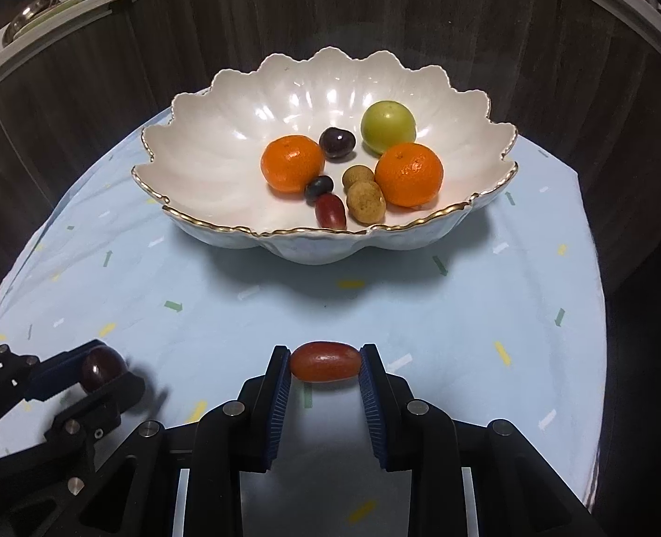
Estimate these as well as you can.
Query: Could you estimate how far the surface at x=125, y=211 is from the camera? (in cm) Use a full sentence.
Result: The distance between the lens and the surface at x=125, y=211 is 21.6 cm.
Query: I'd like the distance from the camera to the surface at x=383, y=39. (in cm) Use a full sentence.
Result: From the lens, the surface at x=383, y=39 is about 37.2 cm away.
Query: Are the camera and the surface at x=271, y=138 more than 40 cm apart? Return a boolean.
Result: False
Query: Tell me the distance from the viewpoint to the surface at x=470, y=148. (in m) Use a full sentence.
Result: The surface at x=470, y=148 has a depth from the camera of 0.201 m.
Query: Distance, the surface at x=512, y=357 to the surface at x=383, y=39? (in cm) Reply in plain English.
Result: Straight-line distance, the surface at x=512, y=357 to the surface at x=383, y=39: 50.0 cm.
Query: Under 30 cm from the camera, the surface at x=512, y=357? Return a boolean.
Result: True
